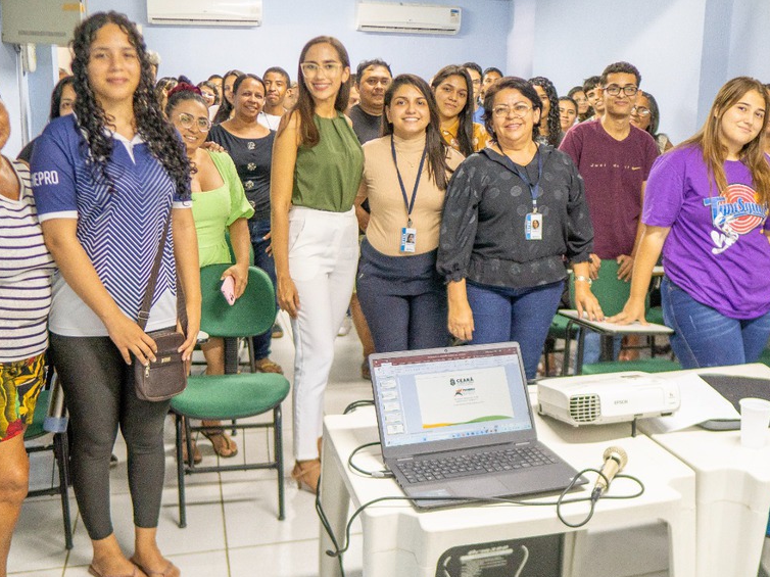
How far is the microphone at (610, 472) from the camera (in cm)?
166.3
